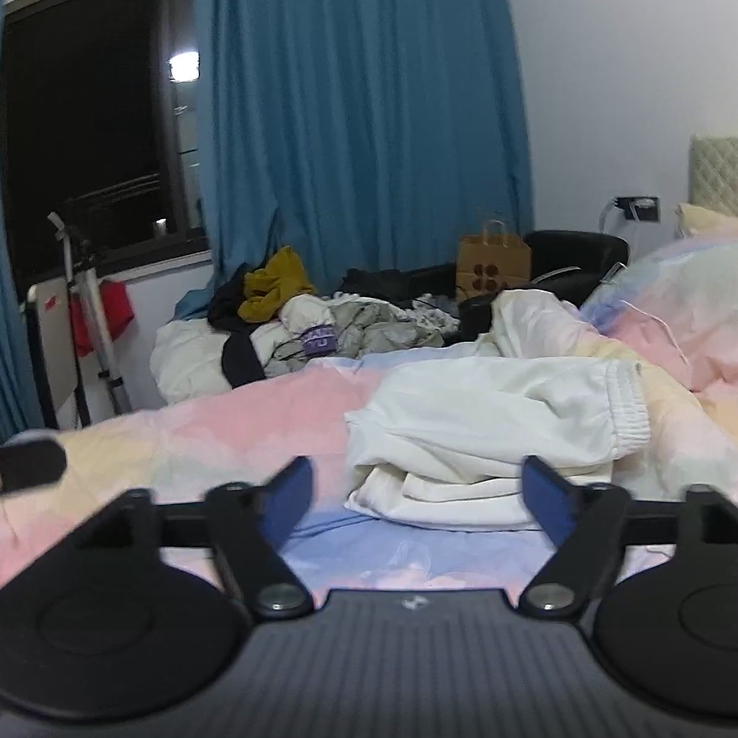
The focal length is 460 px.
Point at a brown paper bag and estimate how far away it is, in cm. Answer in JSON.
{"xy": [493, 261], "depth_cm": 190.5}
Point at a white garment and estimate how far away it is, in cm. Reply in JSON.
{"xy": [442, 439], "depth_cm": 52.9}
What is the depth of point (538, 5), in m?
1.71
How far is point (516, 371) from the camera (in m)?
0.59
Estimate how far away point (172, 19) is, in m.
1.48
